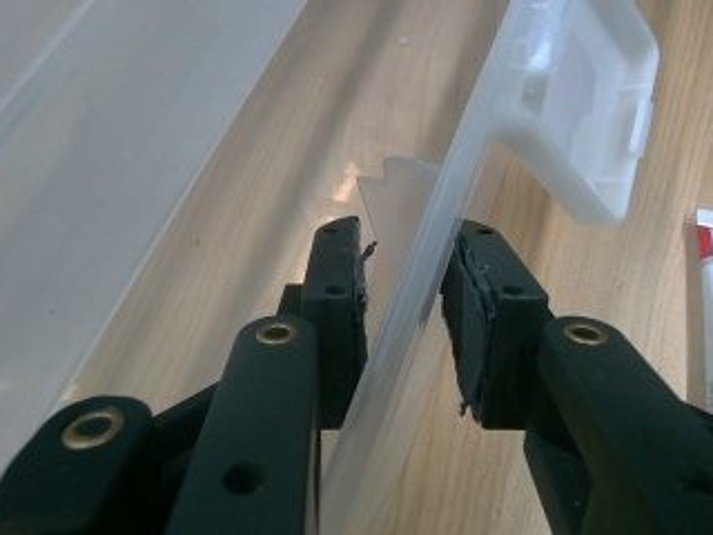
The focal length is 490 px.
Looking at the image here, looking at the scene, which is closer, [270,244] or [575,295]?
[575,295]

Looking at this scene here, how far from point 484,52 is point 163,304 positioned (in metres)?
0.189

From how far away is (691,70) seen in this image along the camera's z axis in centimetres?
20.6

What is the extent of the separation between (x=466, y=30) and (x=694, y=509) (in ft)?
0.801

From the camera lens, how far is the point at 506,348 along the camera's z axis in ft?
0.259

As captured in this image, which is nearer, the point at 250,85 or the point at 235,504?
the point at 235,504

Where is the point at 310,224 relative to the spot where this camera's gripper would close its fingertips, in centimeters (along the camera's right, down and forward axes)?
(-3.2, -2.1, 9.6)

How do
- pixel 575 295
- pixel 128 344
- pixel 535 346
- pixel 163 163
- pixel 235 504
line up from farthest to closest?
pixel 163 163, pixel 128 344, pixel 575 295, pixel 535 346, pixel 235 504

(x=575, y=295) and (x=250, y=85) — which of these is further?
(x=250, y=85)

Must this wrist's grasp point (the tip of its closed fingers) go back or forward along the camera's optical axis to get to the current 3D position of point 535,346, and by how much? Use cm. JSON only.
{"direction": "back", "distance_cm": 3.2}

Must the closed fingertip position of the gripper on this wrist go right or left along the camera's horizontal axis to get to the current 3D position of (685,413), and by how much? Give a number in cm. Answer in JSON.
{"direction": "right", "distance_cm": 2.7}

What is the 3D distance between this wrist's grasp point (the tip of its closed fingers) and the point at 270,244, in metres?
0.108

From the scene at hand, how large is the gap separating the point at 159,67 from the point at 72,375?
0.161m

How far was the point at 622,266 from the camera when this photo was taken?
0.572ft

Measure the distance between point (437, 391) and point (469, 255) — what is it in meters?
0.087

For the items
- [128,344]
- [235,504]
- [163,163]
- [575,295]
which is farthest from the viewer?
[163,163]

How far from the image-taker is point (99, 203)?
0.228 m

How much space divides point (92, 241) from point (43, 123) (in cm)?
8.3

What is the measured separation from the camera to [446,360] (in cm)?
17.1

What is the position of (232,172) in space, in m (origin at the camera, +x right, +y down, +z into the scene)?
(-0.058, -0.044, 0.228)

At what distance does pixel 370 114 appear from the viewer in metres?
0.228

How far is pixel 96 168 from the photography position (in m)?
0.237

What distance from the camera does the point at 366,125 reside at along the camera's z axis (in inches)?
8.88

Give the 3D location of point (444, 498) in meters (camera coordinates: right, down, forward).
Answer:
(0.028, 0.074, 0.153)

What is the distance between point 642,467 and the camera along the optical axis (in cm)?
5.0

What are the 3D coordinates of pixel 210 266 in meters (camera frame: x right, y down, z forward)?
(-0.062, 0.000, 0.207)

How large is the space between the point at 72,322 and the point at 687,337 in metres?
0.236
